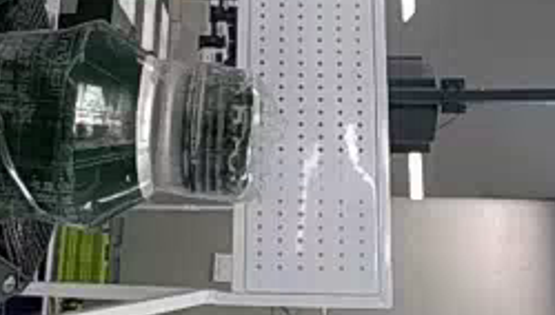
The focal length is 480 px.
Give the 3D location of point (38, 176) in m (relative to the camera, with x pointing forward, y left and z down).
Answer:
(0.108, 0.056, 0.005)

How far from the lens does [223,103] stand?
0.119m

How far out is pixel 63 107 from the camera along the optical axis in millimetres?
104

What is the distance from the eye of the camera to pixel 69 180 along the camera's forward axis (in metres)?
0.108

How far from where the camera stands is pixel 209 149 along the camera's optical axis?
0.386 feet

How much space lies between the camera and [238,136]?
11.9 centimetres

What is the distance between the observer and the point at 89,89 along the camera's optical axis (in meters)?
0.107

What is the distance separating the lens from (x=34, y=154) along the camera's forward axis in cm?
10.6

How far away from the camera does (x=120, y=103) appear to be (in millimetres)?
112

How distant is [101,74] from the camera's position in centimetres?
10.9
